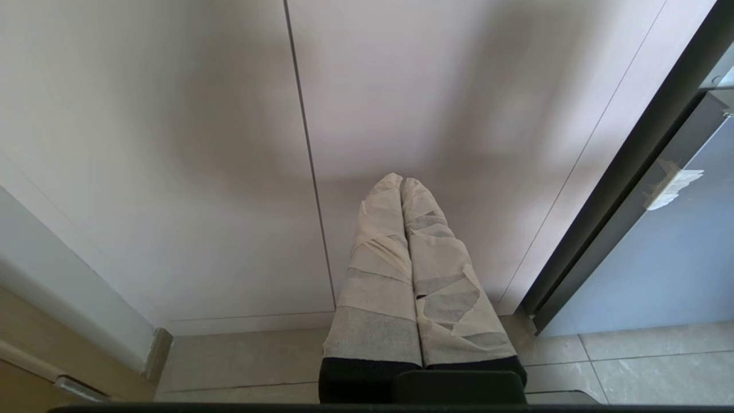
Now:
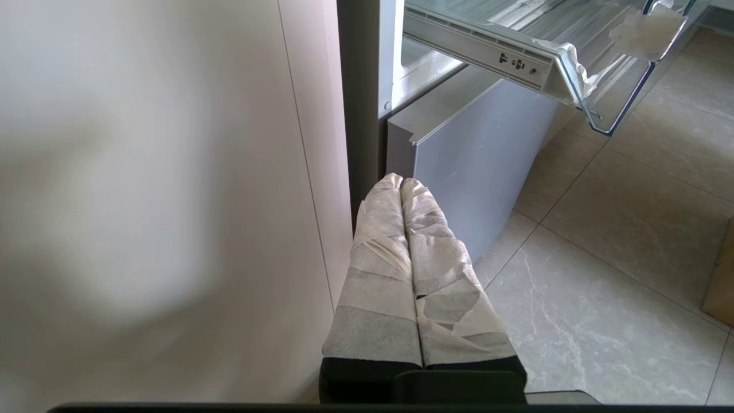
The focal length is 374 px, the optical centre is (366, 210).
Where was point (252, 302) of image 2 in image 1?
[424, 168]
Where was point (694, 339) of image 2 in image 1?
out of view
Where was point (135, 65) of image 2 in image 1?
out of view
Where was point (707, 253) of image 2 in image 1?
out of view
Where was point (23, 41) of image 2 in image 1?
out of view
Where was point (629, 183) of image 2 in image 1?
out of view
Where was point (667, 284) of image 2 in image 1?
out of view
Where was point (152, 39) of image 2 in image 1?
out of view
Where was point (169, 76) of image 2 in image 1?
out of view
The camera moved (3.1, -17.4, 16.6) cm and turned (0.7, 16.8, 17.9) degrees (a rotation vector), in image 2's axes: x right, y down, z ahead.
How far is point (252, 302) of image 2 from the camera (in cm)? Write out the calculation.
Match in image 1: (424, 168)
Lens distortion: small
Without the rotation = (424, 168) rotated by (-0.7, -16.8, -17.9) degrees = (300, 174)
Parallax in y = 174 - 302 = -128 px
Pixels from centre = 174 - 210 = -36 px
Depth = (focal length × move down - pixels from centre × move ahead) / parallax = (374 × (-17.4) - (-36) × 16.6) / (-128) = (-6507.6 - (-597.6)) / (-128) = -5910 / (-128) = 46.2 cm
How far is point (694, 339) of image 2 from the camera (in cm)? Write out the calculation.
Match in image 1: out of view, so can't triangulate
Depth by eye ≈ 105.9 cm
